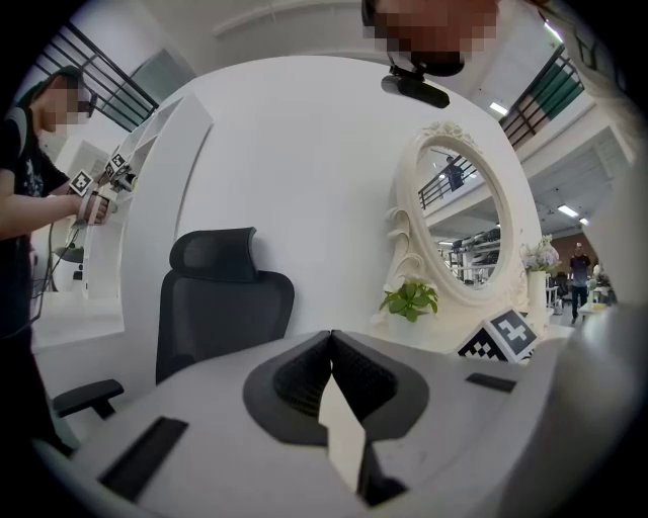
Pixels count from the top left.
Query: Quick one: depth of the surface at (337,338)?
Result: 9.7 cm
Query: Quick one: depth of the surface at (362,140)?
Result: 49.6 cm
Query: Quick one: depth of the surface at (428,238)?
Result: 37.1 cm
Query: Quick one: depth of the surface at (365,321)?
Result: 43.8 cm
